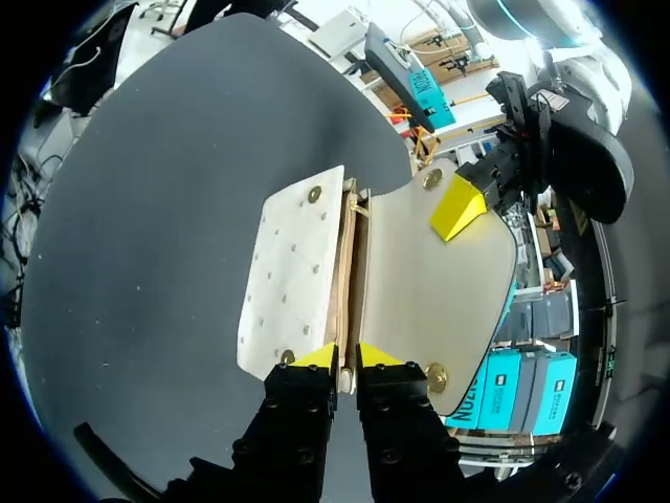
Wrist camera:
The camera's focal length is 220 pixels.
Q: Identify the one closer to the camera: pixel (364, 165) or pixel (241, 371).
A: pixel (241, 371)
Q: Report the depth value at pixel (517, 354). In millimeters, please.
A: 646 millimeters
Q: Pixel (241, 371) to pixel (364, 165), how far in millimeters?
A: 443 millimeters
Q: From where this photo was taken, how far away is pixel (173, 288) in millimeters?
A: 166 millimeters
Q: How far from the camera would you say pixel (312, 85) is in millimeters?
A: 357 millimeters
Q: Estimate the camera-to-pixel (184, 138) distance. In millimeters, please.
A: 178 millimeters
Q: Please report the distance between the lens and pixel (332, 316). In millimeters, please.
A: 162 millimeters
